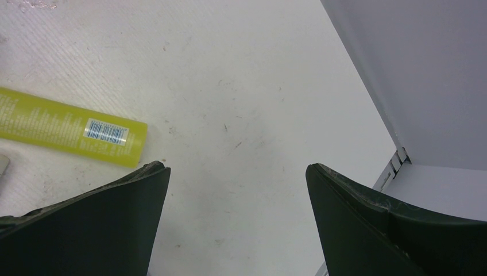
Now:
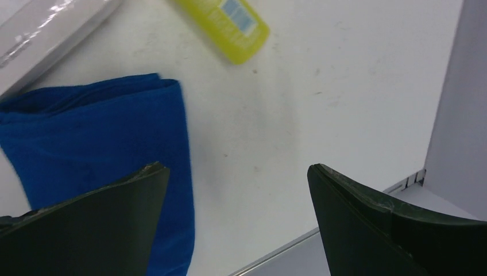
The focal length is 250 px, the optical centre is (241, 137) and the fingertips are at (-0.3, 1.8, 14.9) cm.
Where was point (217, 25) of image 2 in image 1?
[91, 150]
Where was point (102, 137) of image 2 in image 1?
out of view
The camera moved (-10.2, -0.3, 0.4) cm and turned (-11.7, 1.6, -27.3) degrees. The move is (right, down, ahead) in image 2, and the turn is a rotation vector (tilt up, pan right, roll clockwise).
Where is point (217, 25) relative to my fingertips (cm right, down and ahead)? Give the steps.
Match in image 1: (91, 150)
Lens distortion: small
Corrected for the turn = (91, 150) rotated by (11.7, -1.6, 27.3) degrees = (99, 24)
Parallax in x = 99 - 217 = -118 px
Pixels from centre = 99 - 241 = -142 px
Depth = (focal length · move right - pixels from centre · move ahead) / parallax = (250 · (-10.2) - (-142) · 0.4) / (-118) = (-2550 - (-56.8)) / (-118) = -2493.2 / (-118) = 21.1 cm
Right of the camera = (x - centre x) · depth / focal length = (217 - 241) · 21.1 / 250 = -2.0 cm
Down from the camera = (y - centre y) · depth / focal length = (25 - 137) · 21.1 / 250 = -9.5 cm
From the fingertips = (right, down, depth) - fingertips = (-2.0, -9.5, 21.1) - (-0.3, 1.8, 14.9) = (-1.7, -11.3, 6.2) cm
Would closing now pinch that exact spot? no
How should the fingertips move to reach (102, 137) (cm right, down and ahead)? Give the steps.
Match in image 1: out of view, so can't triangulate
Depth by eye ≈ 22.2 cm
Right of the camera ≈ -12.5 cm
Down from the camera ≈ 0.0 cm
From the fingertips = (right, down, depth) - fingertips = (-12.5, 0.0, 22.2) - (-0.3, 1.8, 14.9) = (-12.2, -1.8, 7.3) cm
Would closing now pinch that exact spot? no
